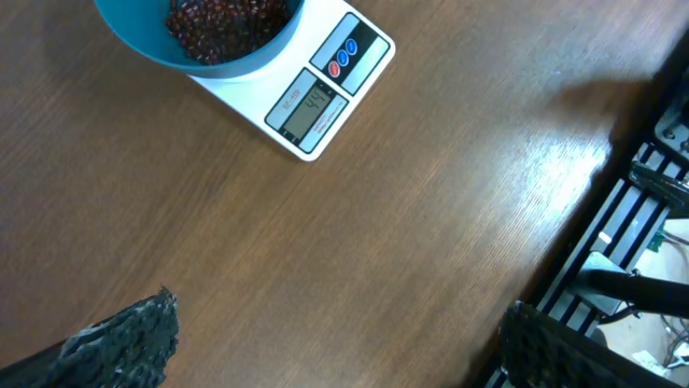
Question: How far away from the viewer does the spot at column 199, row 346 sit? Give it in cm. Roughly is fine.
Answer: The camera is 34 cm from the spot at column 199, row 346.

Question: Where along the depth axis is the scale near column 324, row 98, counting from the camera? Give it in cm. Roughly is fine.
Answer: 35 cm or so.

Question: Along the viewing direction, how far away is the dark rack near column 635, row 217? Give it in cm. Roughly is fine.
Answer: Close to 35 cm.

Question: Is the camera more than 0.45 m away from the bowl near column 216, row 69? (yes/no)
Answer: No.

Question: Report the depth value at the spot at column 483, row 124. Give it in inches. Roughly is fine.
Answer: Roughly 15 in from the viewpoint.

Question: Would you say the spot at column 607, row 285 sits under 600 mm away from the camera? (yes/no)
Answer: Yes.

